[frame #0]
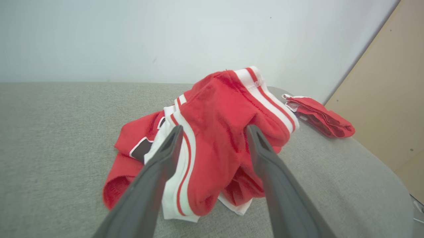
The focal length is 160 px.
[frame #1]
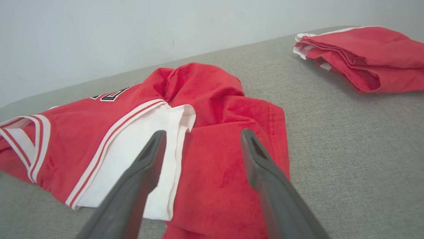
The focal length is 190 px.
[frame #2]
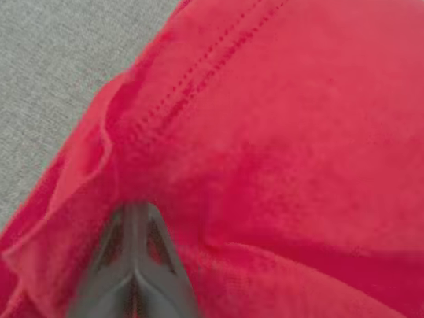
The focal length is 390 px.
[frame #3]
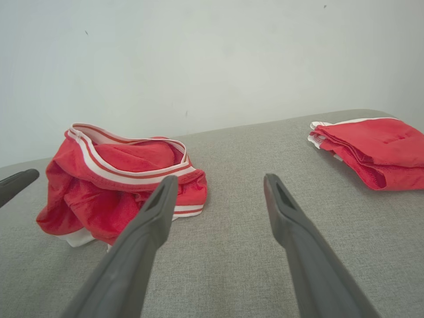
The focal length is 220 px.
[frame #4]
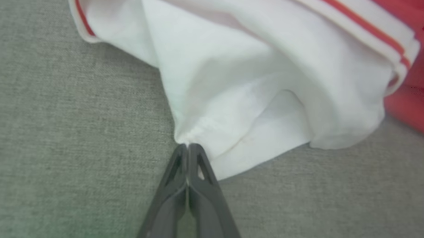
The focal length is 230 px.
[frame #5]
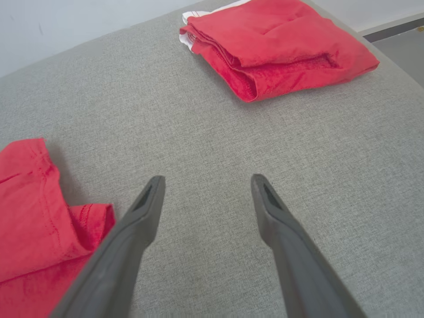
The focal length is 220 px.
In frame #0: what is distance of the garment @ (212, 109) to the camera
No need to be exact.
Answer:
I'd estimate 130 mm.
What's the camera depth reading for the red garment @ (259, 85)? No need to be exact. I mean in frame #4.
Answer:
Looks like 105 mm.
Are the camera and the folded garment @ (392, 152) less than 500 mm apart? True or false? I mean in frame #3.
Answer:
true
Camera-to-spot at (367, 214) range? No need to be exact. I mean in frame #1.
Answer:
The depth is 137 mm.
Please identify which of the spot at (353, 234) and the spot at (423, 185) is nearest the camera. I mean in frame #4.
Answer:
The spot at (353, 234) is closer.
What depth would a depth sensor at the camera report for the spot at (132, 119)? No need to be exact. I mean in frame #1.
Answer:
The spot at (132, 119) sits about 219 mm away.
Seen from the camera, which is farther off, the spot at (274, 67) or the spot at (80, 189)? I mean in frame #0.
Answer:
I'd go with the spot at (274, 67).
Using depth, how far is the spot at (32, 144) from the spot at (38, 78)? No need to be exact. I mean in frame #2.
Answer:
Estimated: 25 mm.
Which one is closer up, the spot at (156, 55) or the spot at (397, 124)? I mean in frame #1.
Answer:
The spot at (397, 124) is the nearer one.
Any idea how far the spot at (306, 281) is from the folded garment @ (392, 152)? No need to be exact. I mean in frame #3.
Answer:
They're about 261 mm apart.
